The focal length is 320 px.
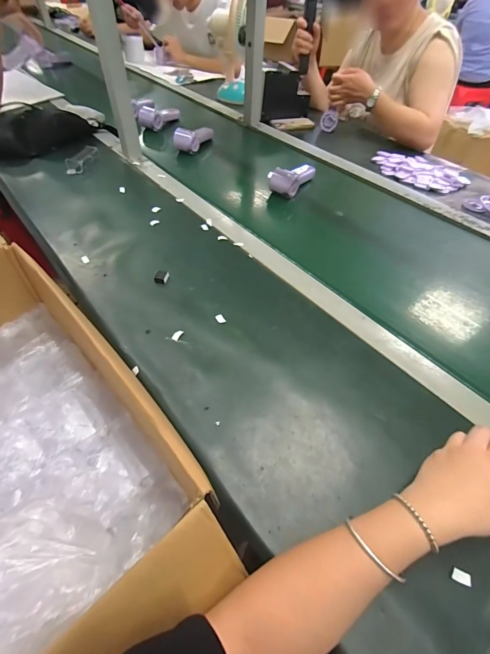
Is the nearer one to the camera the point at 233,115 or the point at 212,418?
the point at 212,418

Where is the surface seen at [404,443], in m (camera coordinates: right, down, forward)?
(0.196, 0.143, 0.393)

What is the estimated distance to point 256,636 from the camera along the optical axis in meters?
0.261

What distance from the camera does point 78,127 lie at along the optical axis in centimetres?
95.6

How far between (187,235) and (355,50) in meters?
1.044

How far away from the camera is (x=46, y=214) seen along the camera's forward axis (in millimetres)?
781

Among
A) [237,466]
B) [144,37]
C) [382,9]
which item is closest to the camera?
[237,466]

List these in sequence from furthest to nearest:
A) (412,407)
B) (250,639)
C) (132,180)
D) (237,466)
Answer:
(132,180) → (412,407) → (237,466) → (250,639)

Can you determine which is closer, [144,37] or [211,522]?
[211,522]

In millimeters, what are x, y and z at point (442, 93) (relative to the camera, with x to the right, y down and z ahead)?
(612, -723, 991)

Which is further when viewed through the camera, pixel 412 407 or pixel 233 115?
pixel 233 115

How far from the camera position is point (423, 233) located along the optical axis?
727mm

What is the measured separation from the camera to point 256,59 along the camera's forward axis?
0.953m

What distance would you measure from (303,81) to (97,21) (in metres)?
0.725

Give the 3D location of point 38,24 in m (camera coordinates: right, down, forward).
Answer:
(-1.241, -1.819, 1.919)

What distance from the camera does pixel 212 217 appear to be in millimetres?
709

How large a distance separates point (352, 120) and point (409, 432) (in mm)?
1261

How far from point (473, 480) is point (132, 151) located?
0.996 metres

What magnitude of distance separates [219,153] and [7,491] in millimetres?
979

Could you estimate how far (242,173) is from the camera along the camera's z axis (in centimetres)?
104.3

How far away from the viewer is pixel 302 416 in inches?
16.81

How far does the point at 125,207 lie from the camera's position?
2.398 feet

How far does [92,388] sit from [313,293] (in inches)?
15.90
